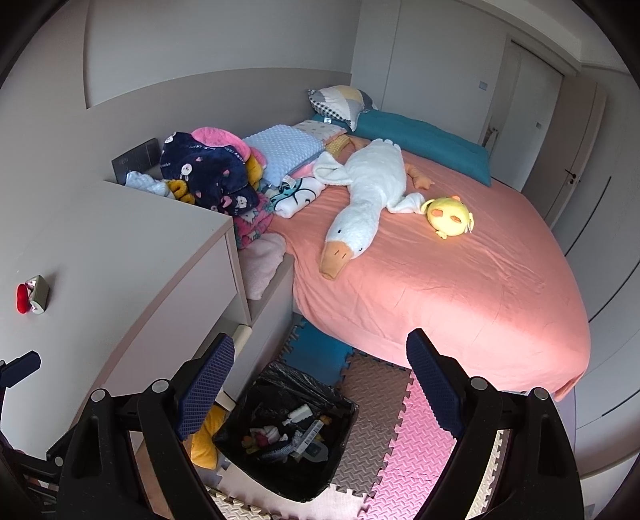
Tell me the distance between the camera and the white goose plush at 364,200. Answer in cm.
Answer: That's 79.1 cm.
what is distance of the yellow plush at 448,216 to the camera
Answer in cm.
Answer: It's roughly 84.2 cm from the lens.
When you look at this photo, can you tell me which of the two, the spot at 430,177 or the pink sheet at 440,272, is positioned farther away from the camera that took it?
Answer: That's the spot at 430,177.
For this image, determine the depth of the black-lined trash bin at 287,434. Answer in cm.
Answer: 71.2 cm.
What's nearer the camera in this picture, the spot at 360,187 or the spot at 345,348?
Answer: The spot at 360,187 is in front.
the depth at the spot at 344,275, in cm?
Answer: Approximately 74.5 cm.
